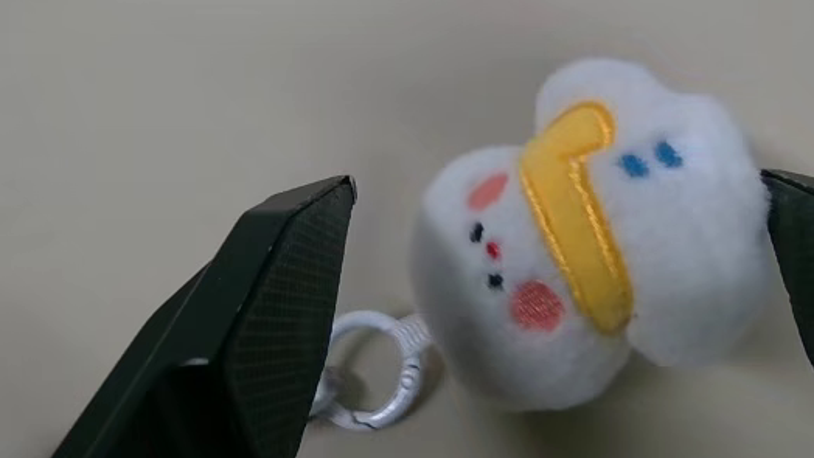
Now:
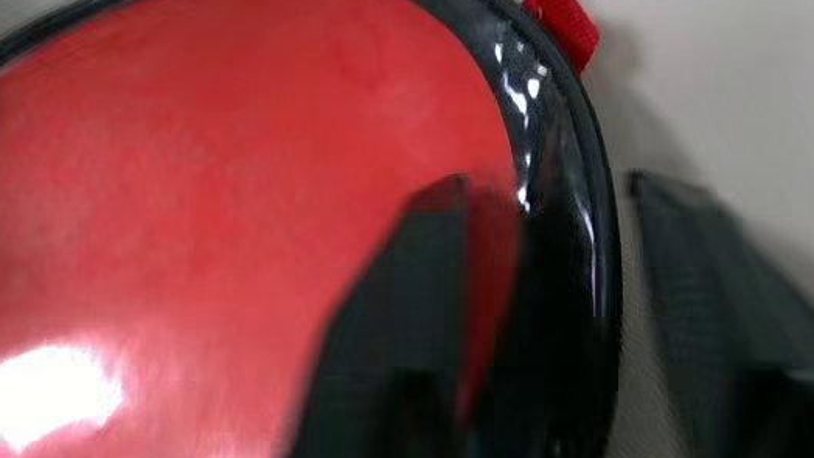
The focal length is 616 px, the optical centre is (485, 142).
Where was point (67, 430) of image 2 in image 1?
out of view
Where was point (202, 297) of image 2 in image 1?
out of view
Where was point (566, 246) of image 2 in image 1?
moved
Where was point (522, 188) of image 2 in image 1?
out of view
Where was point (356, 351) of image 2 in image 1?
on the gripper
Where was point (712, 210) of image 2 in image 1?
on the gripper
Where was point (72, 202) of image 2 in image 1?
out of view
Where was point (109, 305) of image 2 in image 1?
out of view
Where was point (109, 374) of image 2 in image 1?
out of view
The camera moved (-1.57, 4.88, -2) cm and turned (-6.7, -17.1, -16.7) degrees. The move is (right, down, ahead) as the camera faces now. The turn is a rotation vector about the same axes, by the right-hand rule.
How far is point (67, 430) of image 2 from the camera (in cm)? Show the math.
Same point in image 1: out of view, so can't triangulate
Estimated depth ~ 10.3 cm
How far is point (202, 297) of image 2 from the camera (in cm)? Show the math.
Same point in image 1: out of view, so can't triangulate
Estimated depth ~ 10.9 cm
